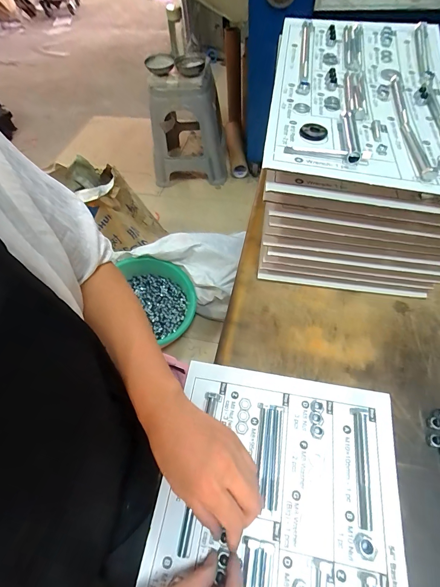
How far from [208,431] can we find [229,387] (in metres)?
0.088

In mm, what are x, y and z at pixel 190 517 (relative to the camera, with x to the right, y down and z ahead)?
(-29, 225, 302)

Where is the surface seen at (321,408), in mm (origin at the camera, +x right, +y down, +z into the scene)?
(117, 133, 347)

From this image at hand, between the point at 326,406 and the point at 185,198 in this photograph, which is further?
the point at 185,198

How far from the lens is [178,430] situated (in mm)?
279

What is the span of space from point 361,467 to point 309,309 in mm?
197

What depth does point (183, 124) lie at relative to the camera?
1819 millimetres

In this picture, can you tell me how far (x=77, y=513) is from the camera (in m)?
0.254

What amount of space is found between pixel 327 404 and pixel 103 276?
0.311m

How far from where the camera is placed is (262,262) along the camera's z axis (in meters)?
0.426

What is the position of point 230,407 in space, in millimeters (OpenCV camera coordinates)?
(12, 135, 356)

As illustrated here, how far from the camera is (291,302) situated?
0.436 m

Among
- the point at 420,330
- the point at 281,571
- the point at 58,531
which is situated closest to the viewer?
the point at 58,531

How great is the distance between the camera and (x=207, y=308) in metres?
1.172

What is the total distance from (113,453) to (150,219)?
1163mm

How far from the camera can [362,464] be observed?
1.048ft

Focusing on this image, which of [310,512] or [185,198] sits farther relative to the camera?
[185,198]

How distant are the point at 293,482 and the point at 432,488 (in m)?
0.142

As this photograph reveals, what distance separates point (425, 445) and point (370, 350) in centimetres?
11.5

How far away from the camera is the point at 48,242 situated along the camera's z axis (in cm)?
26.5

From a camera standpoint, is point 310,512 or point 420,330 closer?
point 310,512

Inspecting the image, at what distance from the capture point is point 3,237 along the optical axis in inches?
8.33

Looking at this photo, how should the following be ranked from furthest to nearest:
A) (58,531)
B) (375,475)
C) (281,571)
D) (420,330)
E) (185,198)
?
(185,198)
(420,330)
(375,475)
(281,571)
(58,531)
